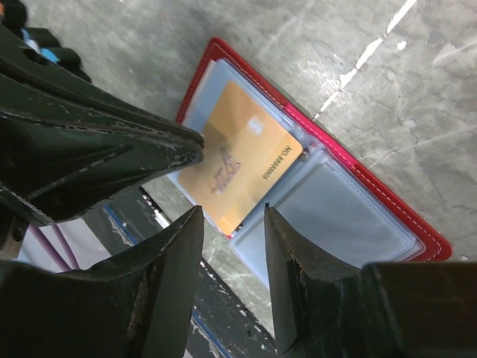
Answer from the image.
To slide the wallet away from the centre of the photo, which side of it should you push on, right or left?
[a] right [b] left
b
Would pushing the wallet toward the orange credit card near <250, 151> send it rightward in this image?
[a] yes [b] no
b
